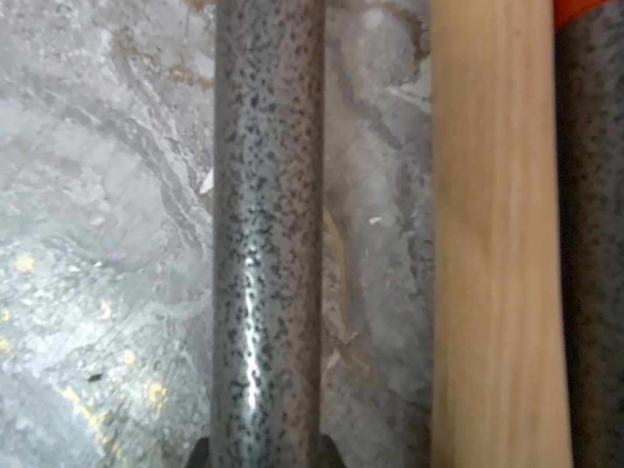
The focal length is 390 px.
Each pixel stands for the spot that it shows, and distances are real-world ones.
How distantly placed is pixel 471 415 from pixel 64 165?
106 mm

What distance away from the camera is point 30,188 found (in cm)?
9.0

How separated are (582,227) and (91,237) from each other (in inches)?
4.35

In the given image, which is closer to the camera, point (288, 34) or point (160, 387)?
point (288, 34)

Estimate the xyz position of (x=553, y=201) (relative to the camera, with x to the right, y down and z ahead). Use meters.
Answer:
(0.048, -0.006, 0.085)

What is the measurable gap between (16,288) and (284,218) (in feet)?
0.238

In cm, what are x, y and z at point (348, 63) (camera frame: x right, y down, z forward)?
(0.8, -4.0, 10.0)

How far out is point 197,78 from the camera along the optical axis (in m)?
0.095

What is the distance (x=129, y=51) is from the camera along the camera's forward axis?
93mm

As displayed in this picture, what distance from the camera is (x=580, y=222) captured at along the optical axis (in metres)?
0.088

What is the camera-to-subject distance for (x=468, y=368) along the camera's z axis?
82mm

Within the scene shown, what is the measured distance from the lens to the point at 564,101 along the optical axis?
90 millimetres

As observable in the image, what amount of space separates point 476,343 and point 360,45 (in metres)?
0.070

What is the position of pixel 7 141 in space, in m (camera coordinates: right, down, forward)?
(-0.076, -0.021, 0.089)

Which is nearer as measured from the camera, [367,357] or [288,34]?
[288,34]

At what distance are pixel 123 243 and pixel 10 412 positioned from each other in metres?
0.049

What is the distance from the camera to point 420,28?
10.2 centimetres

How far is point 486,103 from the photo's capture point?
82 mm

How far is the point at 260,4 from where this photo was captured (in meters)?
0.073

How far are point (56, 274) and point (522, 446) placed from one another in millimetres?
108
